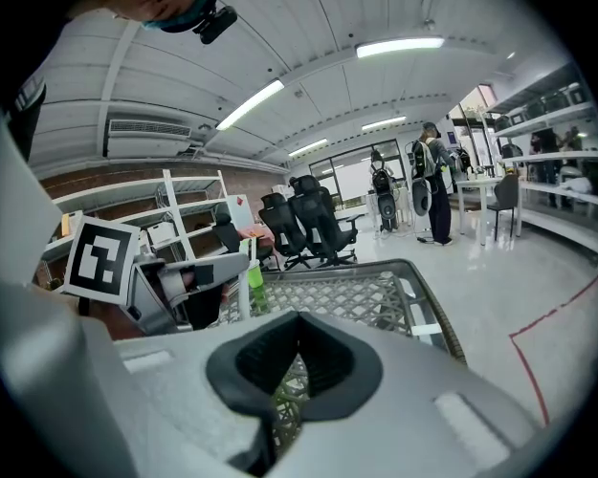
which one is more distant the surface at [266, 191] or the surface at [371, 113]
The surface at [266, 191]
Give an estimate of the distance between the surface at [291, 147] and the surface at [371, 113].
Roughly 2.55 meters
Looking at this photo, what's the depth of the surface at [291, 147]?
Roughly 4.19 meters
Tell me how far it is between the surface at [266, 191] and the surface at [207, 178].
Roughly 2.63 meters
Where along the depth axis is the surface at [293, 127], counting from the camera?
Roughly 3.10 meters
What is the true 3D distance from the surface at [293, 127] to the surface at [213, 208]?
Roughly 2.74 meters
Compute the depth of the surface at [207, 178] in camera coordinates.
Roughly 2.15 meters
